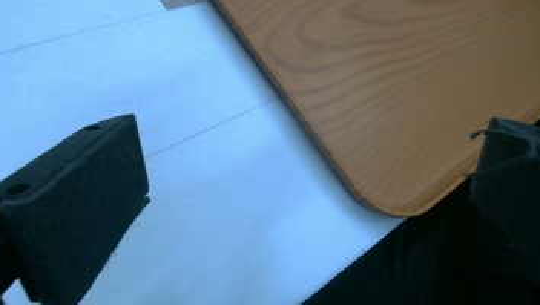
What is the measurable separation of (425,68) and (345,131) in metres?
0.097

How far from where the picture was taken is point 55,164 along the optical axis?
65 mm

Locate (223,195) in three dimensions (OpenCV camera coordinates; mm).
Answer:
(-25, 23, 179)

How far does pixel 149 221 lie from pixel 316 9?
19.2cm

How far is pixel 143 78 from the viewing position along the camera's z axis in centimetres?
20.0

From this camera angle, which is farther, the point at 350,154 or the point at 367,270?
the point at 367,270

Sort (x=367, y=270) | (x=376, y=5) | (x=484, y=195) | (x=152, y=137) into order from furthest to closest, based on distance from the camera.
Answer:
(x=376, y=5) → (x=367, y=270) → (x=152, y=137) → (x=484, y=195)

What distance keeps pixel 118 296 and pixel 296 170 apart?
0.109 meters

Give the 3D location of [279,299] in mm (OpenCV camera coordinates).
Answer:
(5, 72, 161)

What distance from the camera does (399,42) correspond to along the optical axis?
25.7cm

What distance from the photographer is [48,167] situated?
0.064 metres

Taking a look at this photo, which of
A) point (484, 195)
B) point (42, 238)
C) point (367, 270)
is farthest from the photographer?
point (367, 270)

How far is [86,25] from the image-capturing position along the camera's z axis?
0.681 ft

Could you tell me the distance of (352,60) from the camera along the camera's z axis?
0.781 feet

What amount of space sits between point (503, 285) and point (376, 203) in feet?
0.346

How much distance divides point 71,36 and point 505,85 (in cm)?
31.7

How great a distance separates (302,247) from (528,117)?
0.216 metres

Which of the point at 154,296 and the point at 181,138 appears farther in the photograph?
the point at 181,138

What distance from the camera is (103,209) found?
2.89 inches

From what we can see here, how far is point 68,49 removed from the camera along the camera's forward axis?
0.197 metres

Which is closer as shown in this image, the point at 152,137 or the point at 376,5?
the point at 152,137

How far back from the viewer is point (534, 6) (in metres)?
0.324

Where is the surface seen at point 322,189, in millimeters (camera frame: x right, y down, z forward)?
(31, 22, 193)
